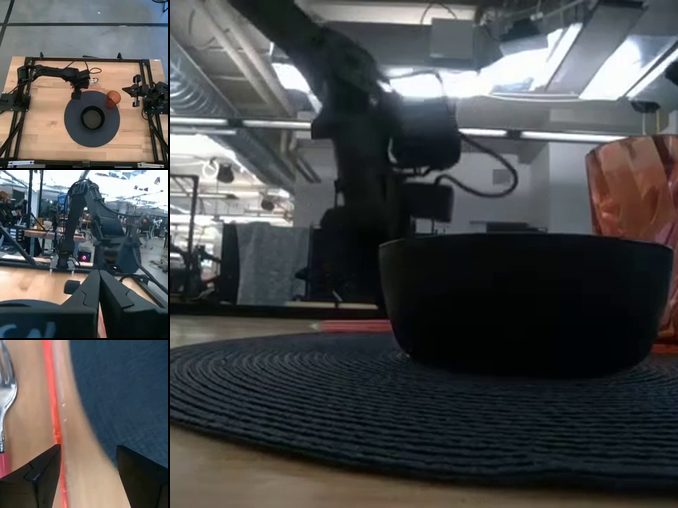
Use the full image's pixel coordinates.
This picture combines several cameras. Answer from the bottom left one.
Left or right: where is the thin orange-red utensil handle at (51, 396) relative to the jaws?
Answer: It's left for the thin orange-red utensil handle at (51, 396).
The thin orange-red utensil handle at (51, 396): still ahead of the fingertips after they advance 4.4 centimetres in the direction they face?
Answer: No
